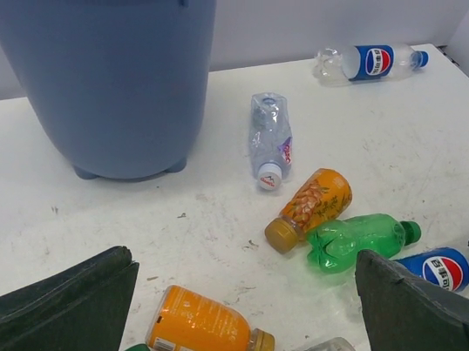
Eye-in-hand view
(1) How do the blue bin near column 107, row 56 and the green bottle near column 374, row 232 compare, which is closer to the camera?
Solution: blue bin
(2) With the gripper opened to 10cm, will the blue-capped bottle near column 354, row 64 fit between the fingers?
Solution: Yes.
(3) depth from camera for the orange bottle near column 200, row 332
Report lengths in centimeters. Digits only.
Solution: 34.3
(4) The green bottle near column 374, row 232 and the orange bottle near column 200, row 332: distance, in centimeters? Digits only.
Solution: 22.7
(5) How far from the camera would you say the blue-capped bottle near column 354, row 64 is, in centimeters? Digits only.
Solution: 66.8
